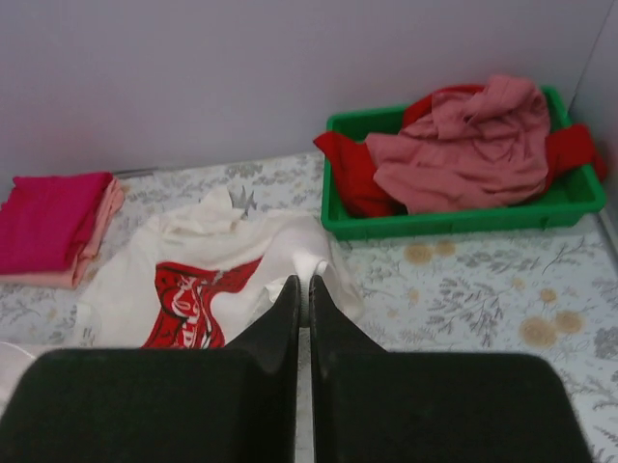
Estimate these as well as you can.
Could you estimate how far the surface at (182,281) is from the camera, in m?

0.59

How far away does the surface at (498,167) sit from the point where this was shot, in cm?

55

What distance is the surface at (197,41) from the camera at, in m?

0.59

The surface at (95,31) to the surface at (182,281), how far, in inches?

16

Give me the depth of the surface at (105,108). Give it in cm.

70

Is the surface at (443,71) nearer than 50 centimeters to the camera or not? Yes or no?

No

